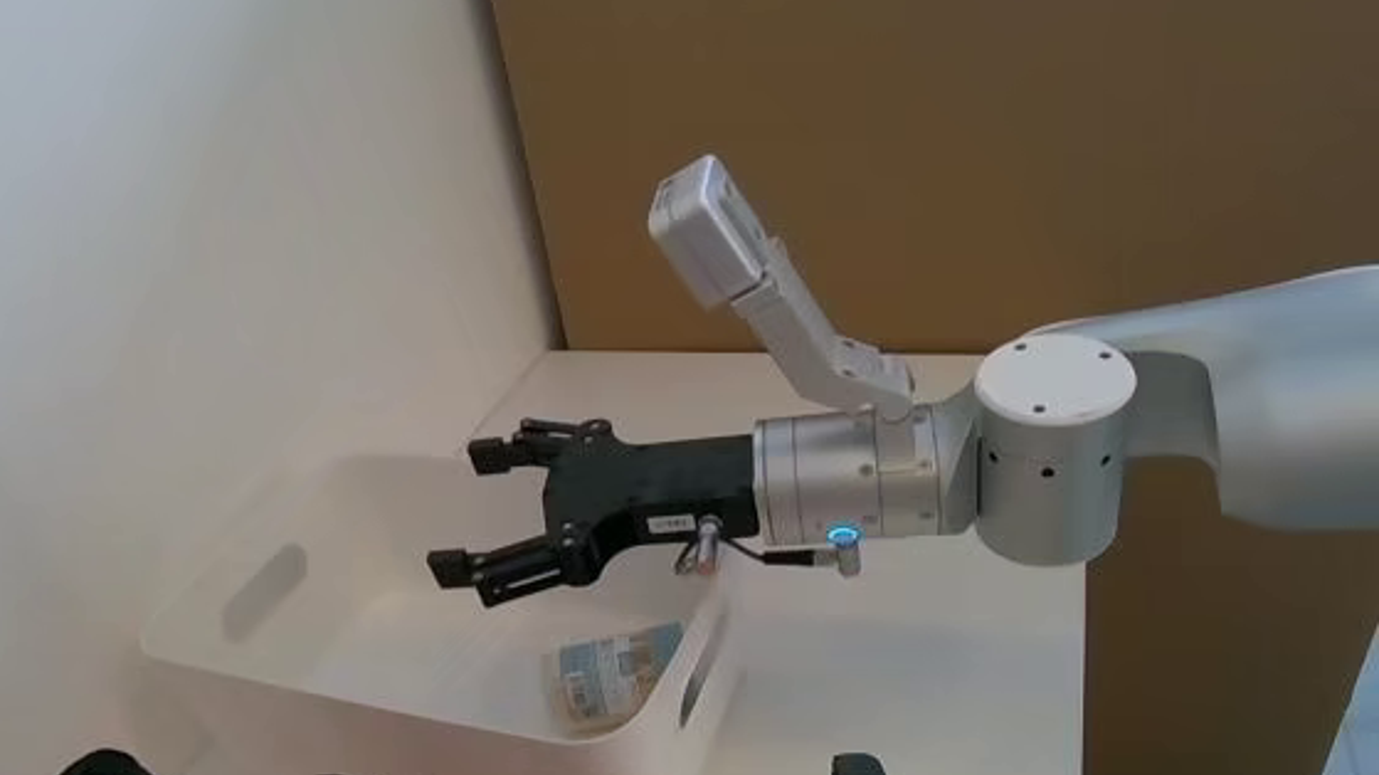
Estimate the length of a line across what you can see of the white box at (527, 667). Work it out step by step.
Real span ≈ 31.7 cm
Endpoints: (208, 569), (715, 725)
Span in the image = sqrt((715 - 208)^2 + (725 - 569)^2) = 530 px
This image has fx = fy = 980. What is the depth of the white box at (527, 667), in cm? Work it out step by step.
Depth = focal length * real span / span in the image = 980 * 31.7 / 530 = 58.6 cm
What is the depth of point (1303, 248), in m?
0.682
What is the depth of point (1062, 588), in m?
0.591
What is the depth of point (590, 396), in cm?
89.3
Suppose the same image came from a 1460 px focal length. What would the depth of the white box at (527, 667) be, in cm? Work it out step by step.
Depth = focal length * real span / span in the image = 1460 * 31.7 / 530 = 87.3 cm
